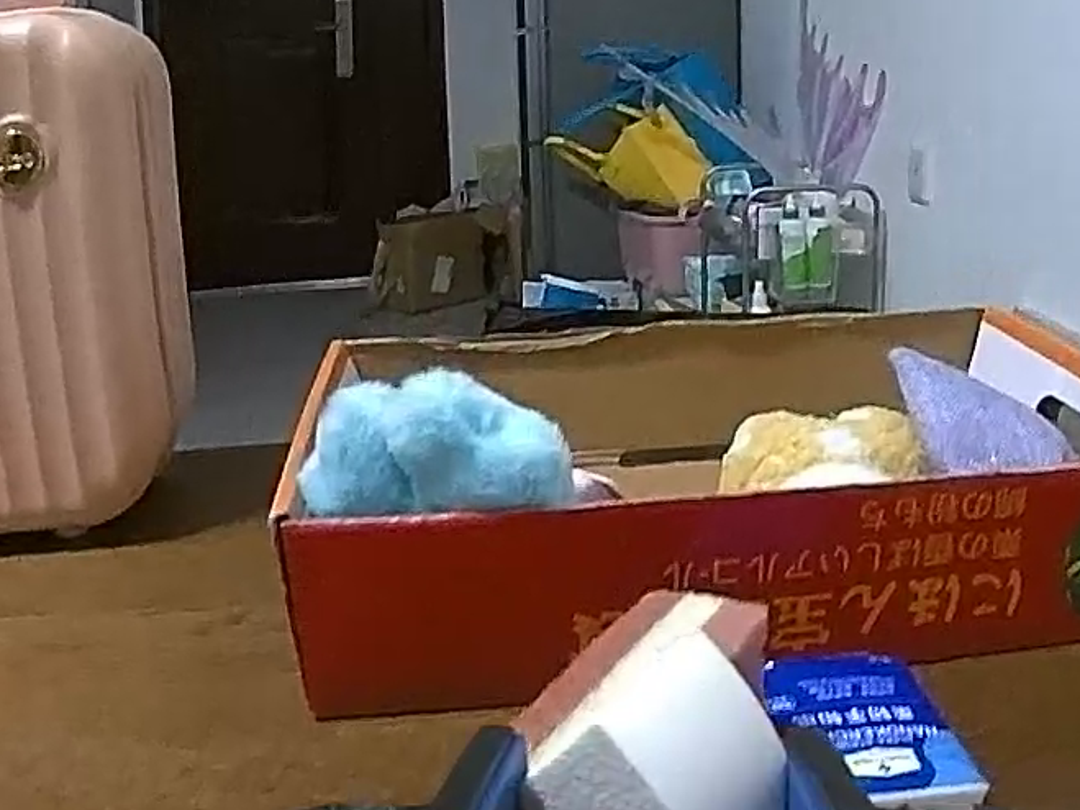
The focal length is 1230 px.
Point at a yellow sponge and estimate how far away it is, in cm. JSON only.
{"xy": [816, 445], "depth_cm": 45.5}
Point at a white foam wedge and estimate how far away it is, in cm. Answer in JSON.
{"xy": [648, 776], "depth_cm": 12.9}
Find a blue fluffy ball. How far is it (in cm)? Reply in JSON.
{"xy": [435, 445], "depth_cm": 35.1}
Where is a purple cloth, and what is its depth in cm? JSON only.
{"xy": [962, 409], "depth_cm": 46.8}
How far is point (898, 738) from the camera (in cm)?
32.0
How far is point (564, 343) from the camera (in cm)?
58.0
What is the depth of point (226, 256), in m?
4.643
